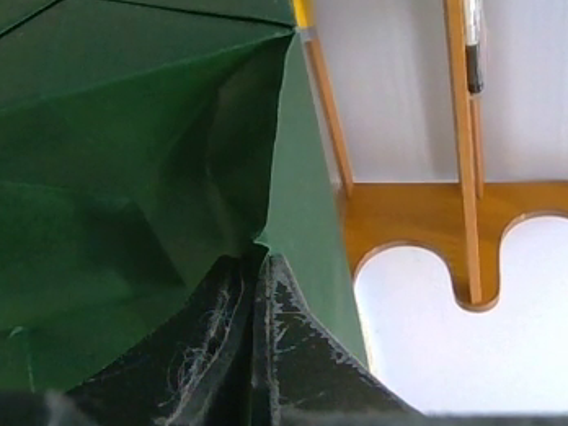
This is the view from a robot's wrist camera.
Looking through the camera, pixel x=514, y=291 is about 33.8 in away.
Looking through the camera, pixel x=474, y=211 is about 21.8 in away.
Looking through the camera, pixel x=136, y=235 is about 6.1 in away.
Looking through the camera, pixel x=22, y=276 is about 6.3 in away.
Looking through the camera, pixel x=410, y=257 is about 33.5 in away.
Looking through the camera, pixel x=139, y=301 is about 6.6 in away.
